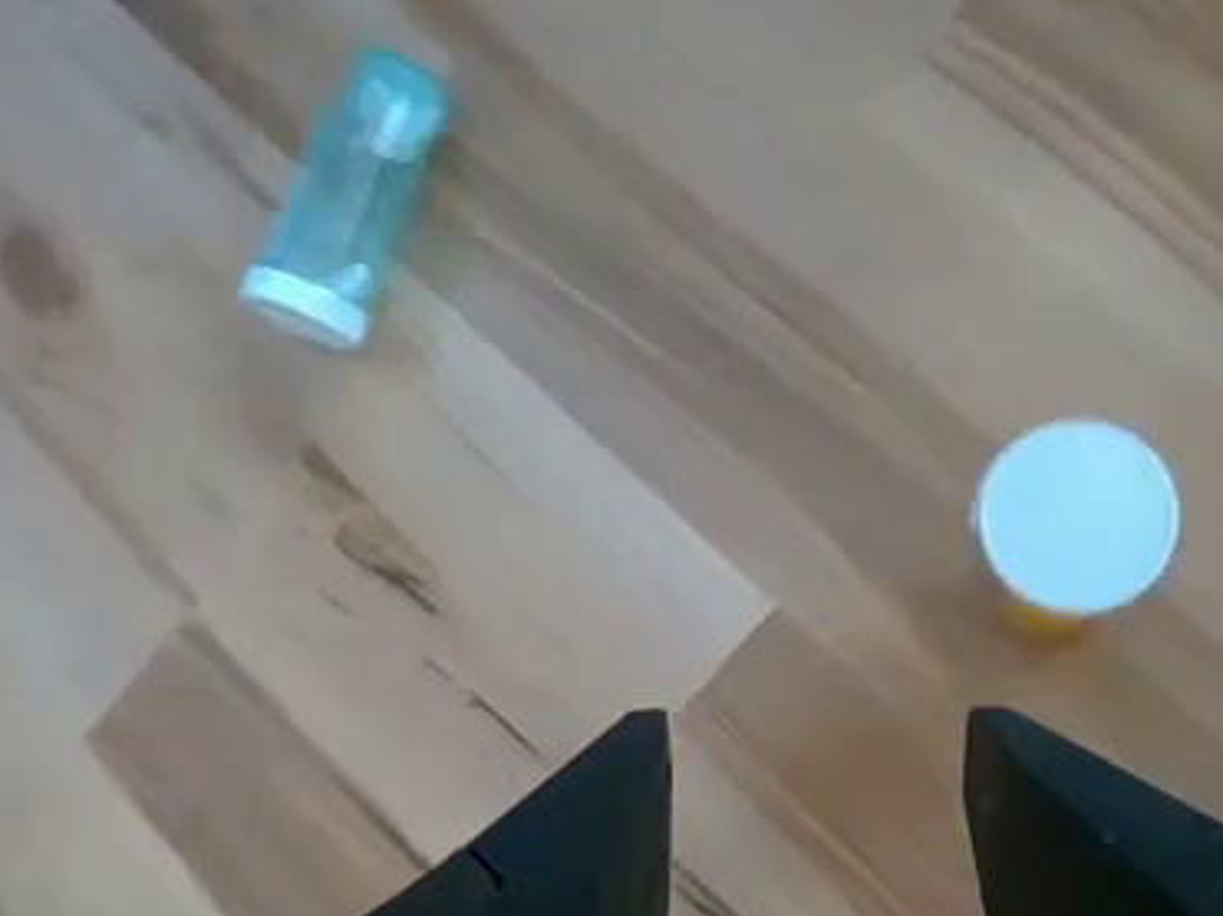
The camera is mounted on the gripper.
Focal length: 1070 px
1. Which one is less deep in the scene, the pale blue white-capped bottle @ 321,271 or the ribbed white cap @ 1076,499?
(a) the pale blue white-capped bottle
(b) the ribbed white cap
b
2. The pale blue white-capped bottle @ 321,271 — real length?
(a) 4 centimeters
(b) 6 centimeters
b
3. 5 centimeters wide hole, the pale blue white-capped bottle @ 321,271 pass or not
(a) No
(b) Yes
b
